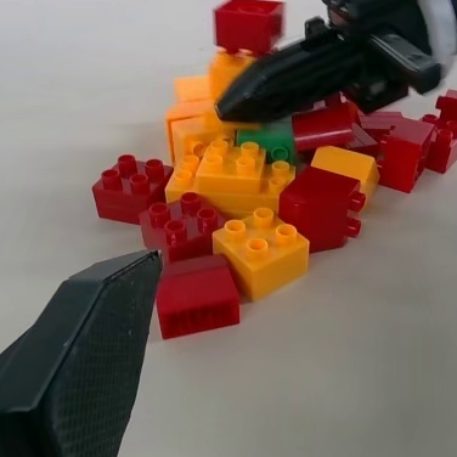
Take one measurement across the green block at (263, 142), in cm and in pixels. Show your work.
Real size ≈ 3.0 cm
Endpoints: (237, 142), (294, 142)
Size in pixels = 294 − 237 = 57 px
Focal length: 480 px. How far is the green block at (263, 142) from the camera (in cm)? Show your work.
Depth = focal length × real size / size in pixels = 480 × 3.0 / 57 = 25.3 cm
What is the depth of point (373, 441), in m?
0.15
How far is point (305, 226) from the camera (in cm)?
22.0
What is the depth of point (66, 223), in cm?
23.7
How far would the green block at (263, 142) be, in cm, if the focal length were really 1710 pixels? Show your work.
Depth = focal length × real size / size in pixels = 1710 × 3.0 / 57 = 90.0 cm
